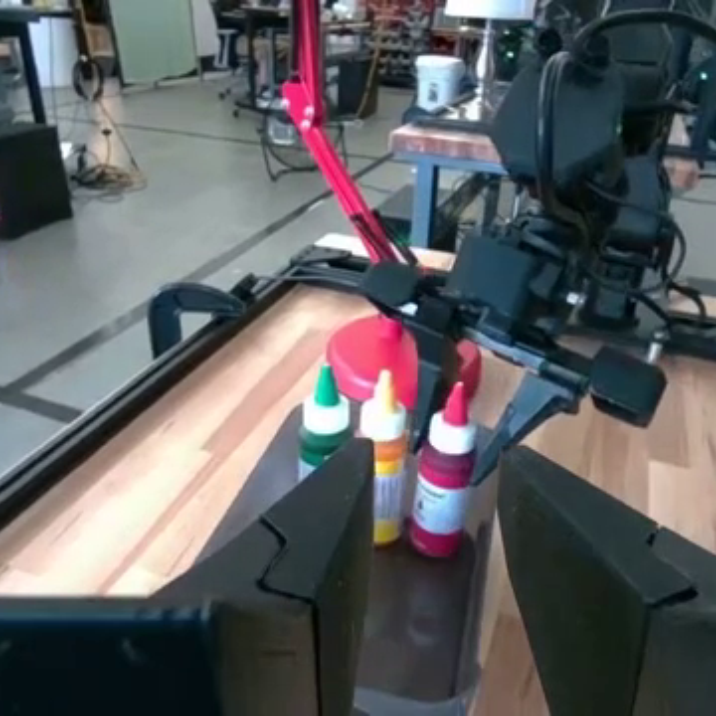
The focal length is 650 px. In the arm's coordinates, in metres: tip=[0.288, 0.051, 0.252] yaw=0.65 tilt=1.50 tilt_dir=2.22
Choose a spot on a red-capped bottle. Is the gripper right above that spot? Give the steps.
Red-capped bottle: at (444, 478)
Where the gripper would land: below the picture
Offset right in the picture ~ 0.030 m
Offset up in the picture ~ 0.231 m
Picture right, in the arm's axes = (cos(yaw), sin(yaw)) = (cos(0.65), sin(0.65)) = (0.796, 0.605)
Picture up, in the arm's axes = (-sin(yaw), cos(yaw)) = (-0.605, 0.796)
Move = offset right * picture right + offset up * picture up = 0.030 * (0.796, 0.605) + 0.231 * (-0.605, 0.796) = (-0.116, 0.202) m
New position = tip + move = (0.288, 0.051) + (-0.116, 0.202) = (0.172, 0.253) m
Length of the move = sqrt((-0.116)**2 + 0.202**2) = 0.233 m
Lined up (within 0.02 m)? 0.233 >= 0.02, so no
